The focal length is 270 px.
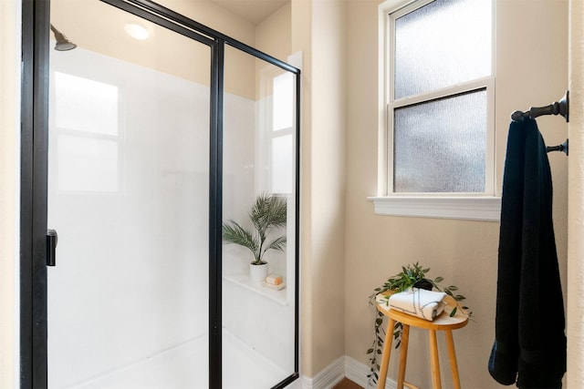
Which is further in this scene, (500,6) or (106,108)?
(106,108)

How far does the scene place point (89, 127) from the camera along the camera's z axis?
138 centimetres

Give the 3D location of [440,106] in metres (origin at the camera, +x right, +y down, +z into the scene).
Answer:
(0.75, -0.45, 1.39)

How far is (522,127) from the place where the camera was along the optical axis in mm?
763

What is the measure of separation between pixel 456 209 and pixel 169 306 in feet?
5.45

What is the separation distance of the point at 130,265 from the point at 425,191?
1679mm

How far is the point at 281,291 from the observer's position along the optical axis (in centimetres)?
156

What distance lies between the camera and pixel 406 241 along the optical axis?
1424 millimetres

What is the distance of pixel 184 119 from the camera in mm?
1572

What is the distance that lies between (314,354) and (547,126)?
4.92 ft

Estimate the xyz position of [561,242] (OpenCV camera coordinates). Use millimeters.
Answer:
(1003, 180, 1018)

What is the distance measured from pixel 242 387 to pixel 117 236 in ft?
3.40

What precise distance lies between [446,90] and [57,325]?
2145 millimetres

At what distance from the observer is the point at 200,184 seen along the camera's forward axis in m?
1.43

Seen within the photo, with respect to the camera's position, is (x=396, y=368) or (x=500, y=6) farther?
(x=396, y=368)

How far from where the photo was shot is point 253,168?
1.48 metres

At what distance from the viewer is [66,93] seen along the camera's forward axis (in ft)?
4.23

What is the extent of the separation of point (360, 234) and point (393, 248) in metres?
0.21

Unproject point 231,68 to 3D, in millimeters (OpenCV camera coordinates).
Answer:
(-289, -599, 1302)

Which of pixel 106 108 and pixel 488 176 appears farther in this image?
pixel 106 108

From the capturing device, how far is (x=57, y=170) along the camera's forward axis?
49.8 inches
